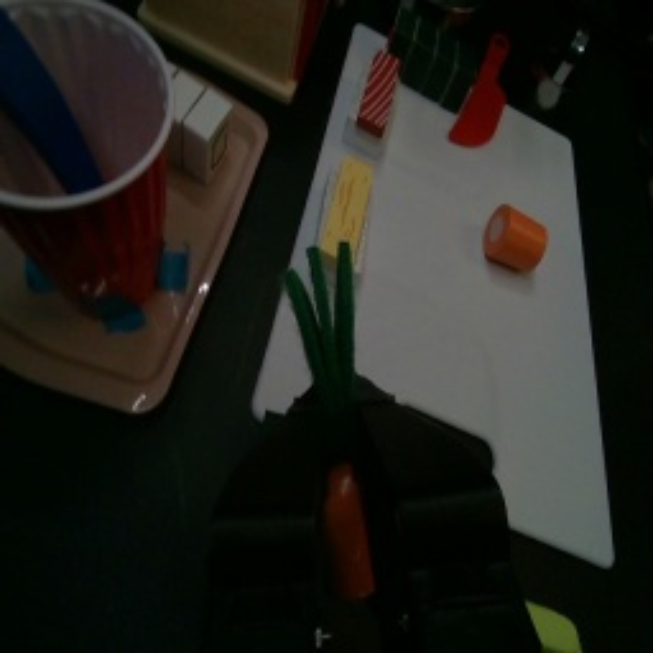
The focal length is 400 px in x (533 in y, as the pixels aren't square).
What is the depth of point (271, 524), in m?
0.071
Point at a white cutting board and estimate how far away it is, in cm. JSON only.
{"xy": [485, 358], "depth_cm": 31.5}
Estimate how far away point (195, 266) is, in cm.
27.6
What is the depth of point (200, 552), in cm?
22.4
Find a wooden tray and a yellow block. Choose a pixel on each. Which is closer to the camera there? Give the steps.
Wooden tray: at (154, 345), depth: about 25.3 cm
Yellow block: at (350, 205), depth: about 28.7 cm
Comparison: 25.3 < 28.7
Closer: wooden tray
